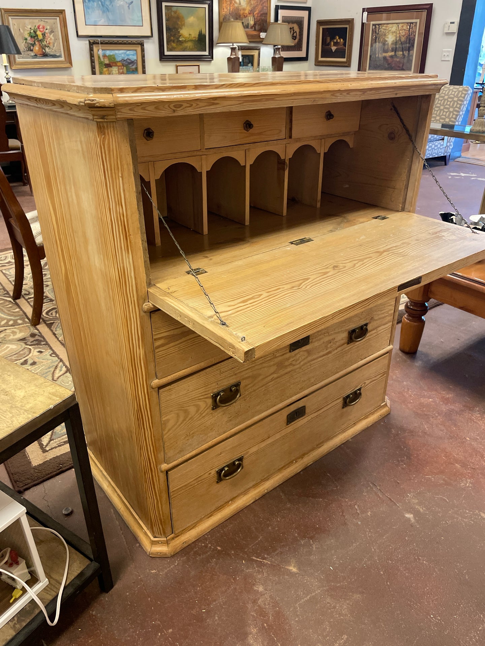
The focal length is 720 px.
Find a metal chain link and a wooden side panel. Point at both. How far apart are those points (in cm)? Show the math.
Metal chain link: at (186, 259), depth ≈ 179.5 cm
Wooden side panel: at (101, 292), depth ≈ 189.5 cm
Offset in the image plane ≈ 24.4 cm
Depth offset = 189.5 − 179.5 = 10.0 cm
Distance = √(offset in the image plane² + depth offset²) = √(24.4² + 10.0²) = 26.4 cm
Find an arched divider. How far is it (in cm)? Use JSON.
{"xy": [182, 190], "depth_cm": 214.8}
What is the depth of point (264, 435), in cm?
224.7
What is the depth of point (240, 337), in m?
1.572
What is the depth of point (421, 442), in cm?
258.0
